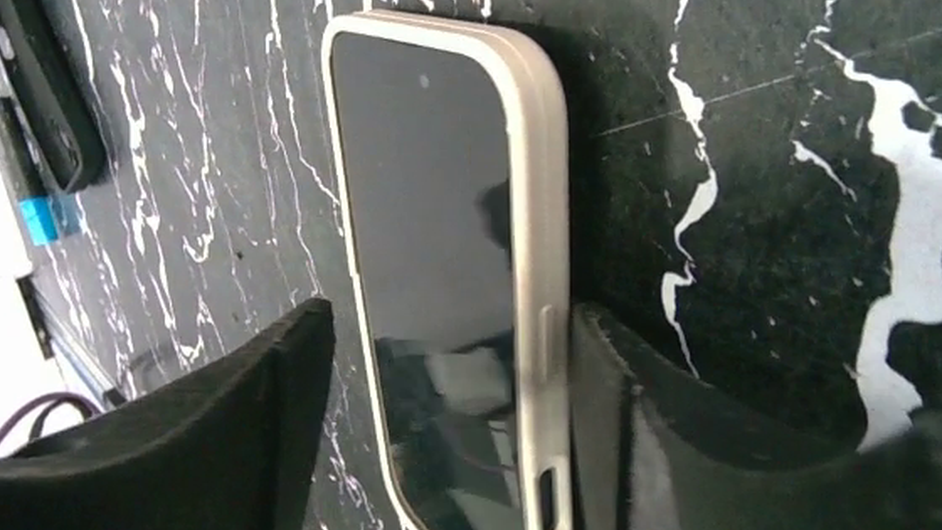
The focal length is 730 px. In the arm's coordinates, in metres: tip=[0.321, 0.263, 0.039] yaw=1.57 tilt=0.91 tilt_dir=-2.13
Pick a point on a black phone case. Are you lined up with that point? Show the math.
Black phone case: at (21, 15)
Spot straight below the gripper: (467, 306)
Offset right in the image ~ -0.331 m
Offset up in the image ~ 0.022 m
Image right, in the arm's axes = (cos(yaw), sin(yaw)) = (cos(1.57), sin(1.57)) = (0.001, 1.000)
Image up, in the arm's axes = (-sin(yaw), cos(yaw)) = (-1.000, 0.001)
Move = offset right * image right + offset up * image up = -0.331 * (0.001, 1.000) + 0.022 * (-1.000, 0.001) = (-0.022, -0.331) m
Goal = tip + move = (0.321, 0.263) + (-0.022, -0.331) = (0.299, -0.068) m
Distance to move = sqrt((-0.022)**2 + (-0.331)**2) = 0.332 m
Lined up (within 0.02 m)? 0.332 >= 0.02, so no
